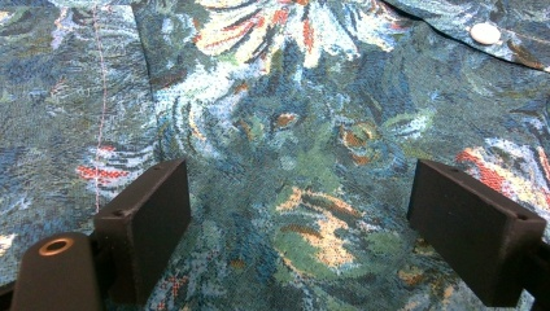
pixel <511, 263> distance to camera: 6.2 centimeters.
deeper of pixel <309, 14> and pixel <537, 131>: Pixel <309, 14>.
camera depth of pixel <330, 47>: 13.6 centimeters.
